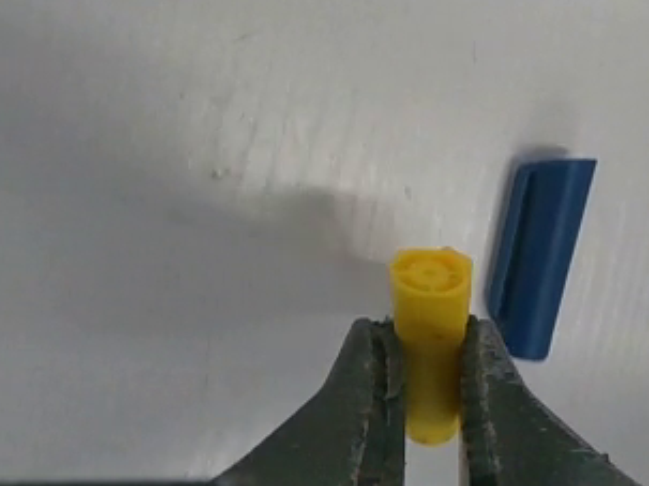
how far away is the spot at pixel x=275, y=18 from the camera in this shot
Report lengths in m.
0.144 m

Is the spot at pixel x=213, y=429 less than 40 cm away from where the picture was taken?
yes

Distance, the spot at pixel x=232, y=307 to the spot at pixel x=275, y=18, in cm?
5.0 cm

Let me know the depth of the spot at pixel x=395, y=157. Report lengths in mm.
156 mm

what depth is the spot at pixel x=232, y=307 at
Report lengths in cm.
15.1 cm

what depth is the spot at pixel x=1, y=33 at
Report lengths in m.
0.132 m

